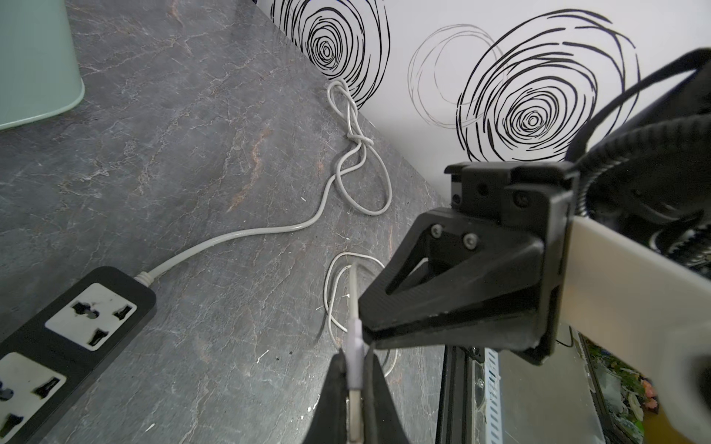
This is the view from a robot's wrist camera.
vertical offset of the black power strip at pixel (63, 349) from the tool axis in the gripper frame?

Go 5.2 cm down.

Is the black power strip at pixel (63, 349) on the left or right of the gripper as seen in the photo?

Left, as far as I can tell.

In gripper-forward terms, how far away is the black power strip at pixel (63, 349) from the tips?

4.7 cm or so.

